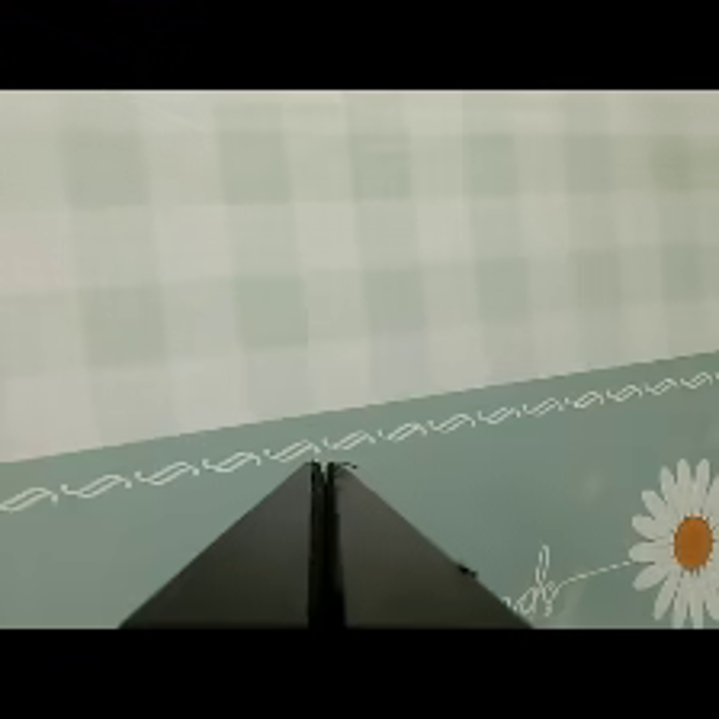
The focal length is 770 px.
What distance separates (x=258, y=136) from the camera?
0.41 metres

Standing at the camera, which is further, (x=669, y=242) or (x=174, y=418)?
(x=669, y=242)

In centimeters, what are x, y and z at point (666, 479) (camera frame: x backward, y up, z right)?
(-53.0, -7.4, 22.7)

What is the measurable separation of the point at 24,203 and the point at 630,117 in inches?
15.55

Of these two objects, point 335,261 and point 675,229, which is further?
point 675,229

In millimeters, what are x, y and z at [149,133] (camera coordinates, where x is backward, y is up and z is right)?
(-390, 121, -94)

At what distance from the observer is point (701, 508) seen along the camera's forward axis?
543mm

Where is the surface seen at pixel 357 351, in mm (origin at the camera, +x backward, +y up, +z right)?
(-435, 12, 13)

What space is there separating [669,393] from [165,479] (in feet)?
1.15

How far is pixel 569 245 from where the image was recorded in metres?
0.50

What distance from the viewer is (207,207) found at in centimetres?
40.2

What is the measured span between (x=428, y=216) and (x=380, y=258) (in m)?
0.04

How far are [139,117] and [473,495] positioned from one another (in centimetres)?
28.3

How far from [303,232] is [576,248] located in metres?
0.19

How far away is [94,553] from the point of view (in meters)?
0.37

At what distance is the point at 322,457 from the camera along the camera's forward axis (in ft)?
1.39

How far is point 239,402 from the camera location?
40.5 centimetres

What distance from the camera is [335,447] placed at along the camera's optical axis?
427mm

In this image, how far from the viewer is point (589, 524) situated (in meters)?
0.50

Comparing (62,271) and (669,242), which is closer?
(62,271)

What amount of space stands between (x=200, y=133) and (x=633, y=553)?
0.38 m
